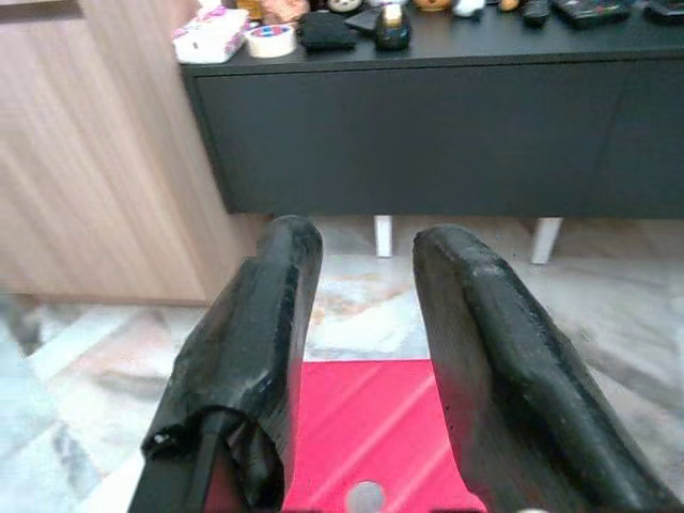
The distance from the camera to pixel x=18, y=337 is 106.5 cm.
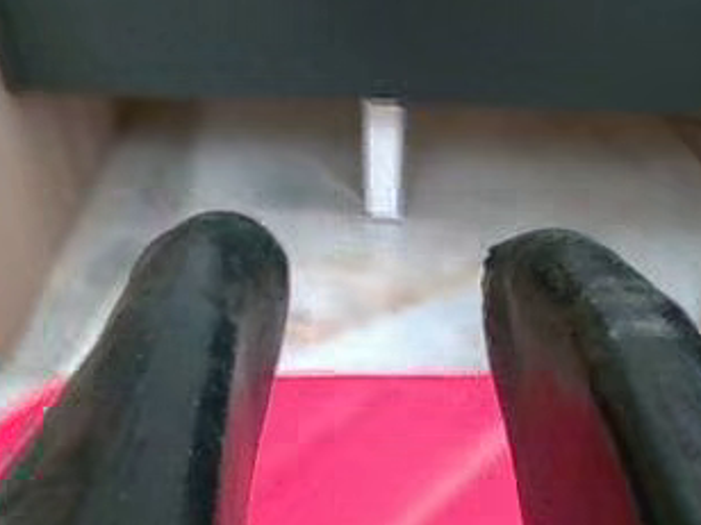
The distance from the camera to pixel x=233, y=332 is 7.3 cm.
